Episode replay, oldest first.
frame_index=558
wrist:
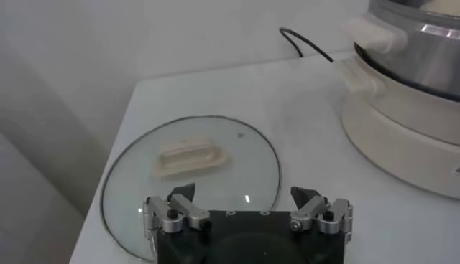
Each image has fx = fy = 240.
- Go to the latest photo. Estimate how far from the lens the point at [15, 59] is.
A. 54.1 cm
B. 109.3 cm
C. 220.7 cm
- A.
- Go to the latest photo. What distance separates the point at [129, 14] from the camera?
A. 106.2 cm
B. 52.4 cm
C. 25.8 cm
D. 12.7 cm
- B.
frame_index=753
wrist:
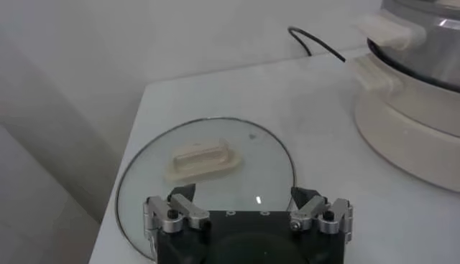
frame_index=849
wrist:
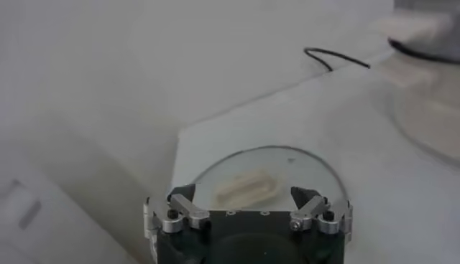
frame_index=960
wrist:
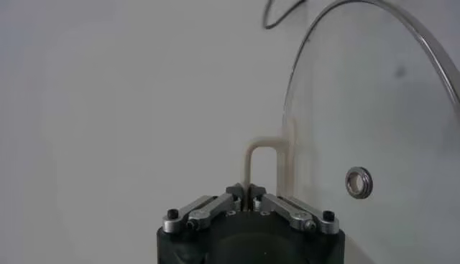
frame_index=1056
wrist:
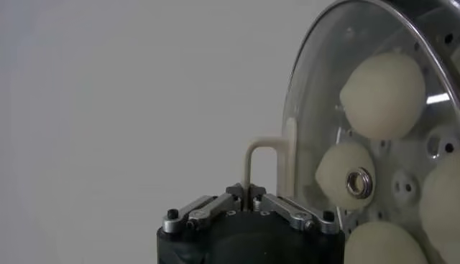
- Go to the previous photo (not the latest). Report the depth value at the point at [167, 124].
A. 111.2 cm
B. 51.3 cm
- B.
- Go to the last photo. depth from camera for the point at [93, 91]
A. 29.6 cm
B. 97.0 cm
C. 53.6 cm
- C.
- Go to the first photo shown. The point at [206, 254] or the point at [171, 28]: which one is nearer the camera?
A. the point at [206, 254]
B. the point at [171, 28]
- A.
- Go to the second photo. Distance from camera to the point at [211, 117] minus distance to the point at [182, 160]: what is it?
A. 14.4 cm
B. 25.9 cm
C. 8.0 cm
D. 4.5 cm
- A.
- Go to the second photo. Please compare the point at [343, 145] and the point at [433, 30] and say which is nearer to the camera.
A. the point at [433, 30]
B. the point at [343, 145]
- A.
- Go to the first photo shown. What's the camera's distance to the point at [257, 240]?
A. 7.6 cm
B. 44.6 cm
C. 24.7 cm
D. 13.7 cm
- D.
